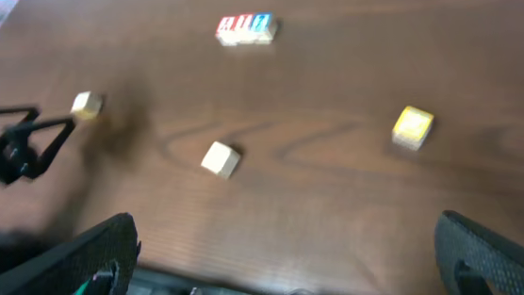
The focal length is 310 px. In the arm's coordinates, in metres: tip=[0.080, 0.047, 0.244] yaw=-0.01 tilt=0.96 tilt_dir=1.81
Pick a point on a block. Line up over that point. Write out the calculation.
Block: pixel (414, 123)
Going straight down, the gripper lands at: (363, 271)
Gap right in the picture ≈ 0.072 m
Gap up in the picture ≈ 0.142 m
Picture right, in the arm's axes = (cos(yaw), sin(yaw)) = (cos(-0.01), sin(-0.01)) = (1.000, -0.010)
Picture up, in the arm's axes = (-sin(yaw), cos(yaw)) = (0.010, 1.000)
Move = gap right × picture right + gap up × picture up = 0.072 × (1.000, -0.010) + 0.142 × (0.010, 1.000) = (0.073, 0.141) m
Target = tip + move = (0.080, 0.047) + (0.073, 0.141) = (0.153, 0.188) m
Distance to move = √(0.073² + 0.141²) = 0.159 m
Lined up before moving (within 0.02 m)? 0.159 ≥ 0.02, so no
